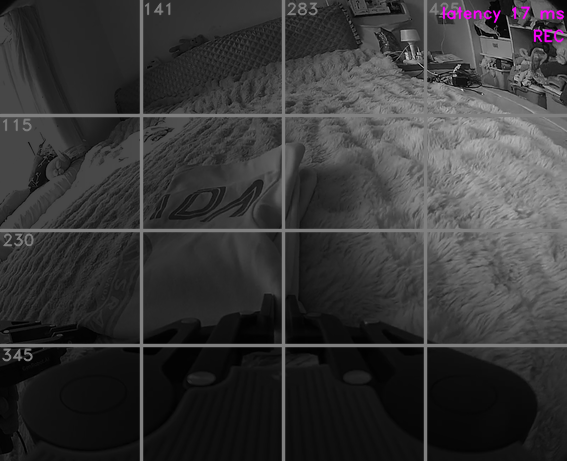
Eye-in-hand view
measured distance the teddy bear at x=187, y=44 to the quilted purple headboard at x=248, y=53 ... 60.2 cm
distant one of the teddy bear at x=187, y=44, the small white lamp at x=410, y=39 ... the teddy bear
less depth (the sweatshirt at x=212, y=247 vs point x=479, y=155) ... the sweatshirt at x=212, y=247
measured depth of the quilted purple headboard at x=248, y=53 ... 155.5 cm
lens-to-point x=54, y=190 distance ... 116.6 cm
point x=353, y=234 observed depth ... 23.5 cm
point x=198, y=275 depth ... 19.3 cm
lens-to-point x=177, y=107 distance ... 158.6 cm
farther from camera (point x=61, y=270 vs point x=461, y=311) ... point x=61, y=270
